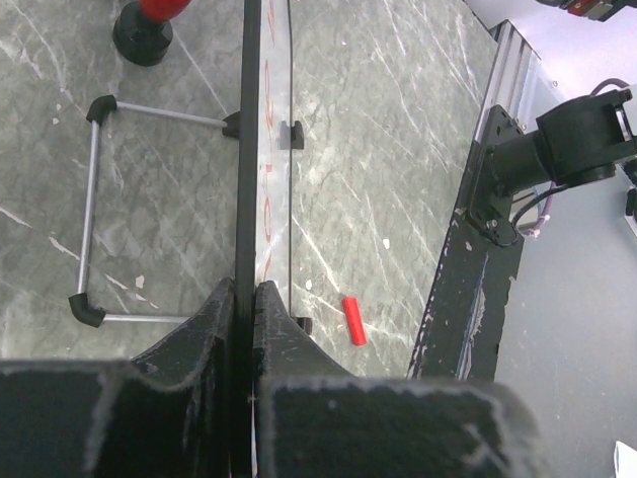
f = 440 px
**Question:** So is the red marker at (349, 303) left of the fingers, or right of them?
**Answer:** right

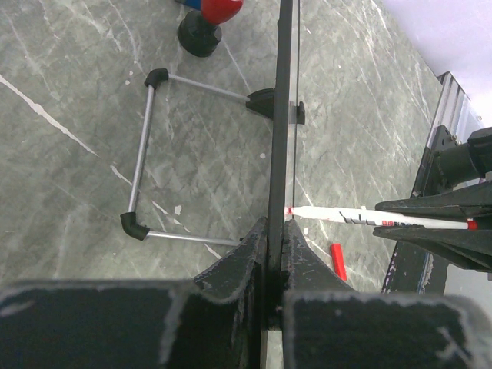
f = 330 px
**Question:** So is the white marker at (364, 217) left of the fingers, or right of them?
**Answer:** right

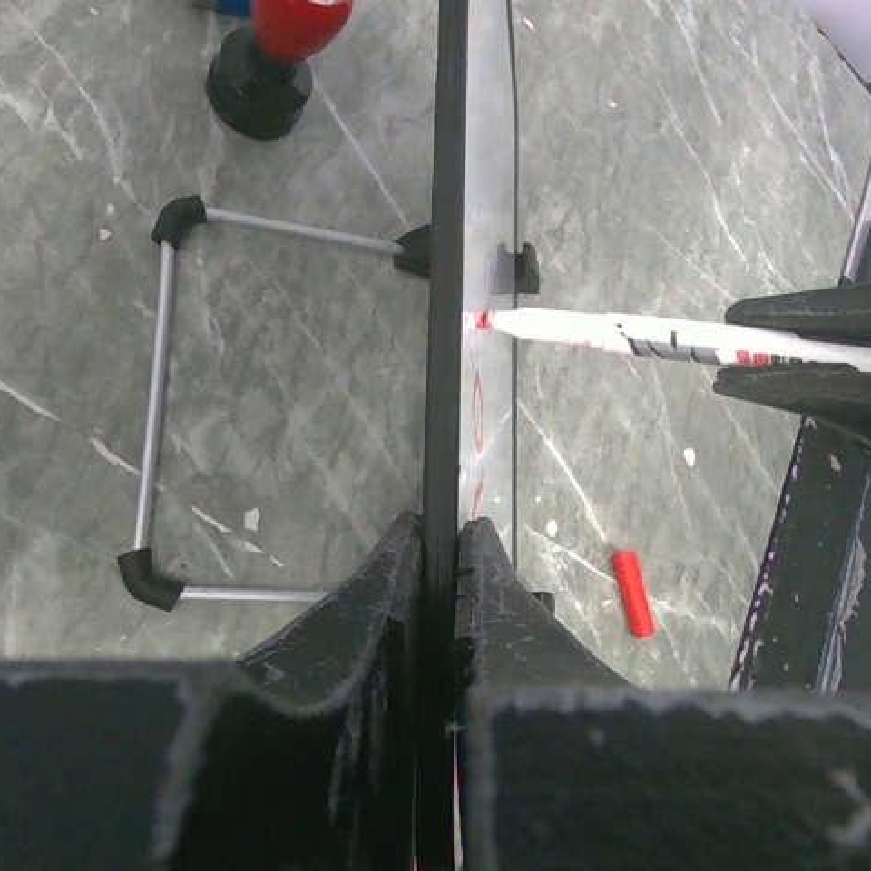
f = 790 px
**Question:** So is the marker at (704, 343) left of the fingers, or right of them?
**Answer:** right

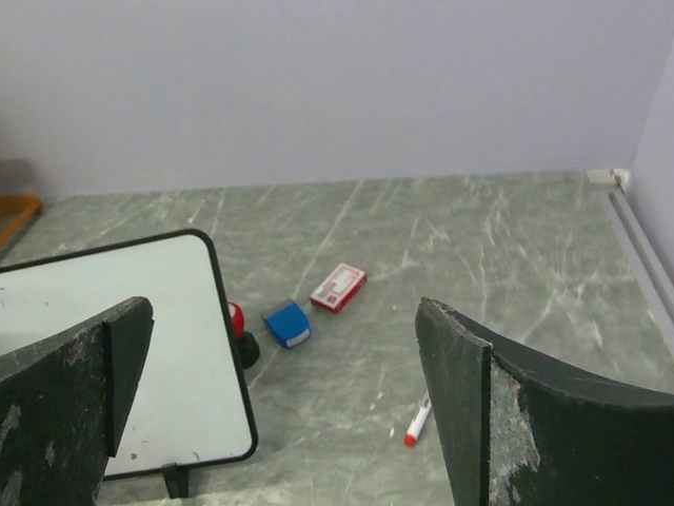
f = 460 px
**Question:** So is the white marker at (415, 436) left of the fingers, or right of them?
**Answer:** right

